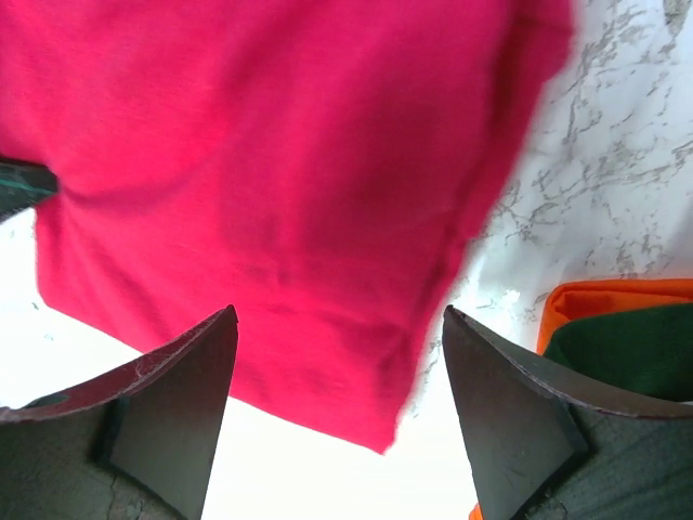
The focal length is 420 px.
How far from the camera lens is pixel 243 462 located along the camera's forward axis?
0.272 meters

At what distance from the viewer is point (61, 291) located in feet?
0.789

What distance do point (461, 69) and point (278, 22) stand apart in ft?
0.212

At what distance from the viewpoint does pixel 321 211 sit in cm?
16.3

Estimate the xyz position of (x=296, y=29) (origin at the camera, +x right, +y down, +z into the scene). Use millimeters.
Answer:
(-17, -79, 144)

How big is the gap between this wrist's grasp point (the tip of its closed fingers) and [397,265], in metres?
0.035

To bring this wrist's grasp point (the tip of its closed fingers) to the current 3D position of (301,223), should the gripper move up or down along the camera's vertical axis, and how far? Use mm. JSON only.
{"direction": "up", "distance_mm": 36}

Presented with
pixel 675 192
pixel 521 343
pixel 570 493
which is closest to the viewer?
pixel 570 493

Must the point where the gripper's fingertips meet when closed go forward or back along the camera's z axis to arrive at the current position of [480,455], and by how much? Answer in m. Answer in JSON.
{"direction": "back", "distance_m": 0.039}

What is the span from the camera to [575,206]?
0.459 feet

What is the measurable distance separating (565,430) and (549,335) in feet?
0.276

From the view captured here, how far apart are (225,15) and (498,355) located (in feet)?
0.471

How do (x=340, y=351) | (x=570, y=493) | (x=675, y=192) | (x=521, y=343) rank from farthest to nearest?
(x=340, y=351) → (x=521, y=343) → (x=675, y=192) → (x=570, y=493)

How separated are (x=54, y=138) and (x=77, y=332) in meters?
0.140

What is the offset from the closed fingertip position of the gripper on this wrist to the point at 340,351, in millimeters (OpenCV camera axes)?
(0, 20, 43)

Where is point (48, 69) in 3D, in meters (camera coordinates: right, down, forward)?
(-0.131, -0.084, 0.185)

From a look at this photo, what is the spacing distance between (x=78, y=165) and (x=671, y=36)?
0.754 feet

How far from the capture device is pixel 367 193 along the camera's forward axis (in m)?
0.157

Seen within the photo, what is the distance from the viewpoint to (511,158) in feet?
0.463

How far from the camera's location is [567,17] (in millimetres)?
120

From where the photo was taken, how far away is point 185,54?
6.28 inches

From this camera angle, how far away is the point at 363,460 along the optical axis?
9.01 inches

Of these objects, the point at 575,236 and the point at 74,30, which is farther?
the point at 74,30

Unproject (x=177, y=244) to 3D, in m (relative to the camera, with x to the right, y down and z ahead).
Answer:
(-0.077, -0.008, 0.195)

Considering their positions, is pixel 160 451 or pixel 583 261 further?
pixel 583 261

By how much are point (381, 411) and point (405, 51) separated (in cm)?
15.3
